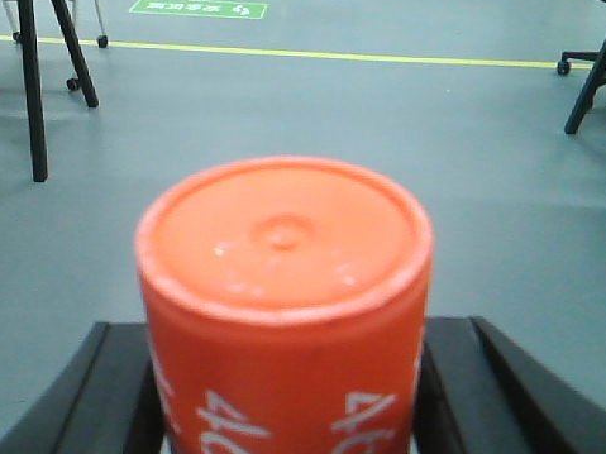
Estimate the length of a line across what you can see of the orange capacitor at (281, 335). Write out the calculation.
Actual size ≈ 3.6 cm
Edges: (151, 335), (421, 335)
Size in pixels = 421 - 151 = 270 px
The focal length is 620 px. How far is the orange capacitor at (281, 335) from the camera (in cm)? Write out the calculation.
Depth = focal length × actual size / size in pixels = 620 × 3.6 / 270 = 8.3 cm
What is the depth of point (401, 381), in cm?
8.3
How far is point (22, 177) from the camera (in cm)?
207.9
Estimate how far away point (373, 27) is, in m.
3.333
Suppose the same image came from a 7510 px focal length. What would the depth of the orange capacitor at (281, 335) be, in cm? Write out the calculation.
Depth = focal length × actual size / size in pixels = 7510 × 3.6 / 270 = 100.1 cm
